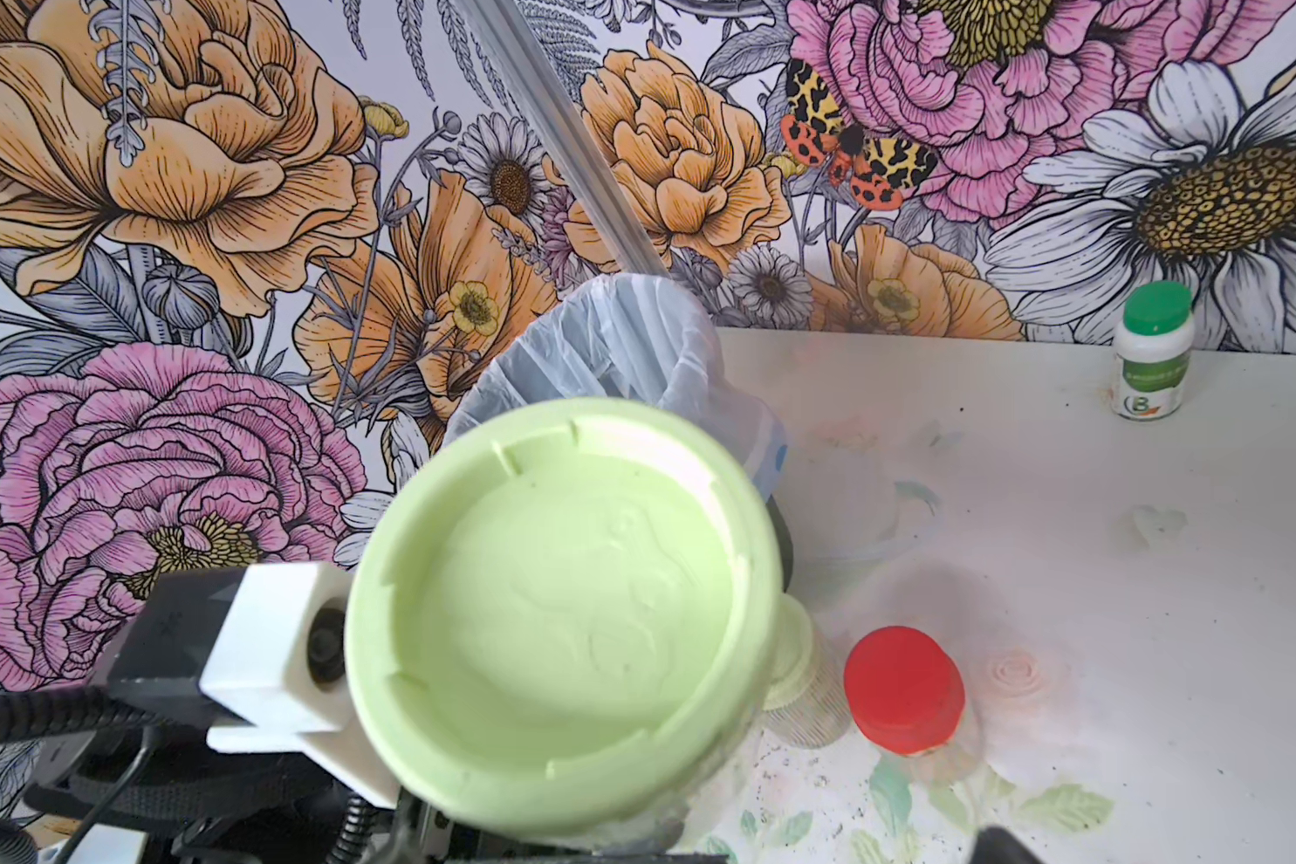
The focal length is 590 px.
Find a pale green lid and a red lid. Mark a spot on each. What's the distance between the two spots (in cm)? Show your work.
Pale green lid: at (802, 664), depth ≈ 39.4 cm
Red lid: at (904, 687), depth ≈ 35.8 cm
Gap across the image ≈ 5.6 cm
Depth gap = 39.4 − 35.8 = 3.6 cm
Total distance = √(gap across the image² + depth gap²) = √(5.6² + 3.6²) = 6.7 cm
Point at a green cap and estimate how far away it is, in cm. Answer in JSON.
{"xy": [1159, 307], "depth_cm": 43.6}
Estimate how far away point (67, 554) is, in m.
0.491
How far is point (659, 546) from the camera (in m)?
0.117
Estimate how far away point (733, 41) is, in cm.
53.0
